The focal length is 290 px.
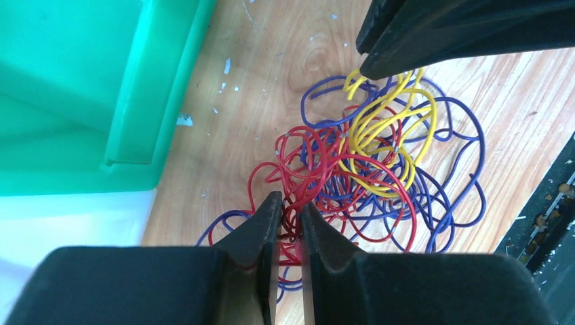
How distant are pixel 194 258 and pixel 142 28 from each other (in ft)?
0.399

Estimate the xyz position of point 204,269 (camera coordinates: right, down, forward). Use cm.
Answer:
(-1.0, 1.2, 3.4)

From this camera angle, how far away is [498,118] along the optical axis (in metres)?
0.178

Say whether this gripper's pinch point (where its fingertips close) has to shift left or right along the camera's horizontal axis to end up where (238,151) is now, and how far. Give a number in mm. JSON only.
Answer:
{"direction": "left", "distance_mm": 33}

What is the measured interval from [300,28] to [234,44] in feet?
0.125

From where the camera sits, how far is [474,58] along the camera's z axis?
0.169 m

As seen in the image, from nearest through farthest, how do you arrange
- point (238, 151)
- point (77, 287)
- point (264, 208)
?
1. point (77, 287)
2. point (264, 208)
3. point (238, 151)

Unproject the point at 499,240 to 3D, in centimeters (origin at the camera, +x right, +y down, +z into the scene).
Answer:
(14.3, 5.2, 20.0)

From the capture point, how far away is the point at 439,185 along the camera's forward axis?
18.3 cm

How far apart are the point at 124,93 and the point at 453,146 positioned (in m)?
0.184

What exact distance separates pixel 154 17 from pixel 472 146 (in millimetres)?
188

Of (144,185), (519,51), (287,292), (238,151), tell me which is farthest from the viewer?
(287,292)

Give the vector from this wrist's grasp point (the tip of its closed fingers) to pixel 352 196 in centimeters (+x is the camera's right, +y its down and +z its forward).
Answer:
(3.4, -0.1, 1.4)

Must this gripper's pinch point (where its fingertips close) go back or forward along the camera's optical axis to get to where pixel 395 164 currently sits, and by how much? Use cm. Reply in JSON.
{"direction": "forward", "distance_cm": 2.0}

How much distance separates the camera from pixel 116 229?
0.150 meters

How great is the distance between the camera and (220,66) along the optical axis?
16.8cm

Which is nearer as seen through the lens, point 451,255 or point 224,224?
point 451,255

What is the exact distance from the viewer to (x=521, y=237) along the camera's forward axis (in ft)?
0.727

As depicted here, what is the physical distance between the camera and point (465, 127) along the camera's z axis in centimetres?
17.9

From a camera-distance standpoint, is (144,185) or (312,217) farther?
(144,185)

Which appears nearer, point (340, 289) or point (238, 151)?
point (340, 289)

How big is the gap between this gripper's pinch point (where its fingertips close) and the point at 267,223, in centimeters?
4.8

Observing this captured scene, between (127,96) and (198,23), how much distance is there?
0.046 m

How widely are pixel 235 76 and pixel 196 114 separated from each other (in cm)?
3.3

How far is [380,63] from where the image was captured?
9.7 centimetres

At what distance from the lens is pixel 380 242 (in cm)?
19.4

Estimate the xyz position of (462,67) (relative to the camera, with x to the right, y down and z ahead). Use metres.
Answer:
(0.100, -0.058, 0.170)
